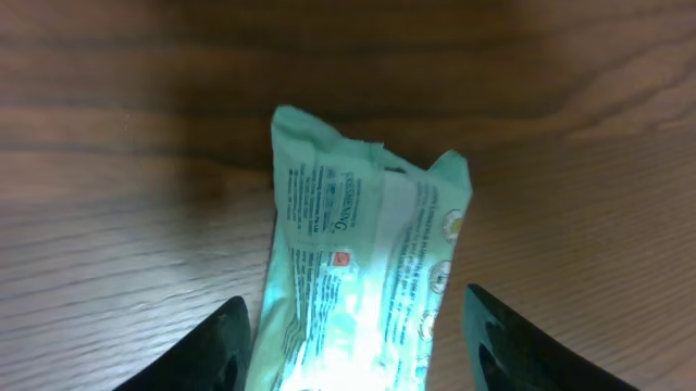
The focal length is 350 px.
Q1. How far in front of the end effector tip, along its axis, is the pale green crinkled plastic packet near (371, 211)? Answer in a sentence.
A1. The forward distance from the fingertips along the gripper's axis to the pale green crinkled plastic packet is 37mm.

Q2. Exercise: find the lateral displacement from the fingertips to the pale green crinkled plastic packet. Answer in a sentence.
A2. The lateral offset of the pale green crinkled plastic packet from the gripper fingertips is 9mm right.

